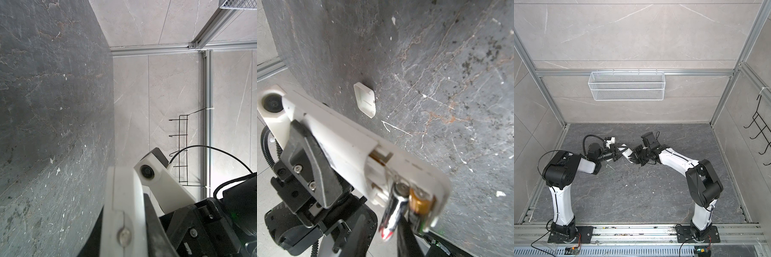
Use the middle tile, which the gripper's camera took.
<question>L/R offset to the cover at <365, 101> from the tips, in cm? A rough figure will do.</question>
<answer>Left 3 cm</answer>
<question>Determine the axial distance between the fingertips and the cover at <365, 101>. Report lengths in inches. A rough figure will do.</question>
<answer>8 in</answer>
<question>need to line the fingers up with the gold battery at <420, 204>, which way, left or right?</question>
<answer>Right</answer>
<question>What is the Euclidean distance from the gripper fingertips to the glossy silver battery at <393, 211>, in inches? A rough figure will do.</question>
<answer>1 in</answer>
